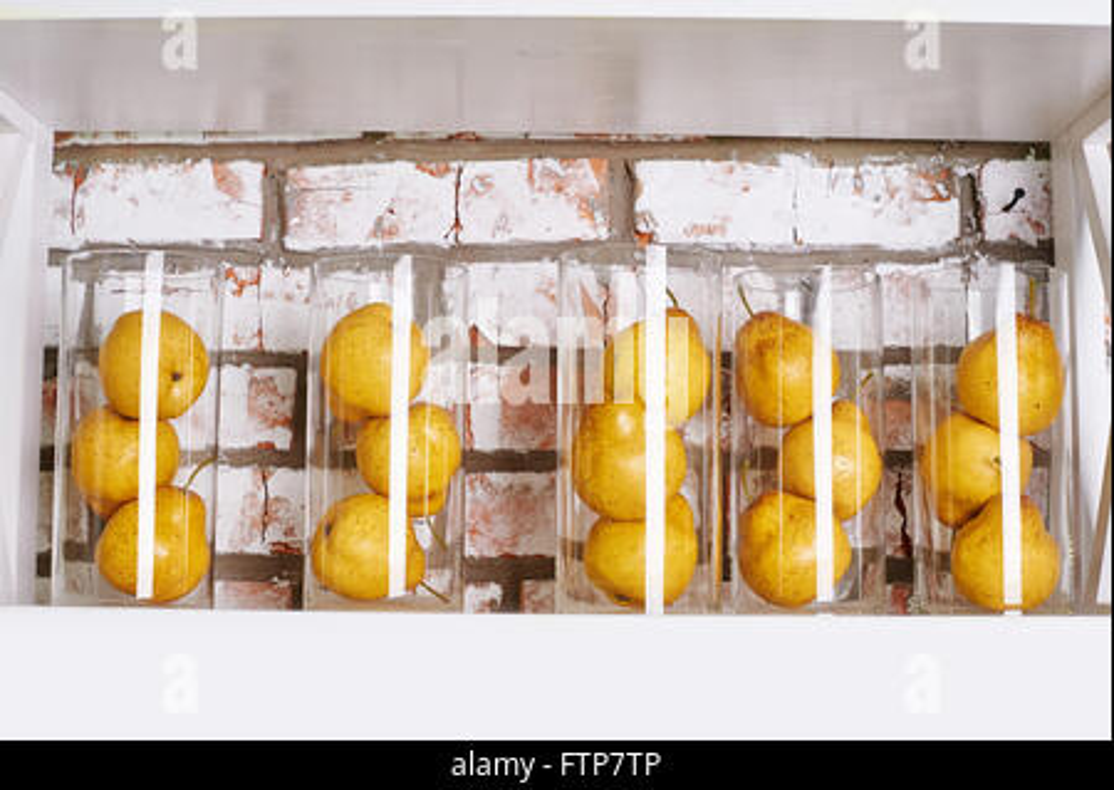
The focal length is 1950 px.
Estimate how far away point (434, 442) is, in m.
1.239
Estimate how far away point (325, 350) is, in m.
1.263
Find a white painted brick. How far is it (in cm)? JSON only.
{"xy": [795, 204], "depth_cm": 144.5}
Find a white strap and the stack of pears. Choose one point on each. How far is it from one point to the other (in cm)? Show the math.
White strap: at (654, 429), depth: about 120.2 cm
Stack of pears: at (372, 417), depth: about 124.0 cm
Gap across the image: about 17.7 cm
Depth gap = 124.0 - 120.2 = 3.8 cm
Straight-line distance = sqrt(gap across the image^2 + depth gap^2) = sqrt(17.7^2 + 3.8^2) = 18.1 cm
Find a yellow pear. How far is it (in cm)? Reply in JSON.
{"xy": [1028, 377], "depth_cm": 123.0}
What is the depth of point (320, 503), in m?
1.248
